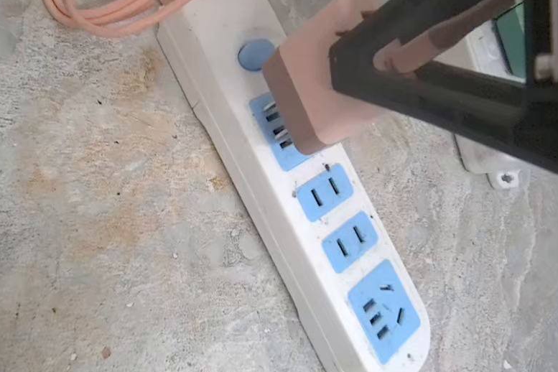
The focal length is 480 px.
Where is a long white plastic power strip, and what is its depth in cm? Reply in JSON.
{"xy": [363, 314], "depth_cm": 21.0}
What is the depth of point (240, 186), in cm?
22.3
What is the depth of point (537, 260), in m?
0.33
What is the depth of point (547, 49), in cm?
12.1
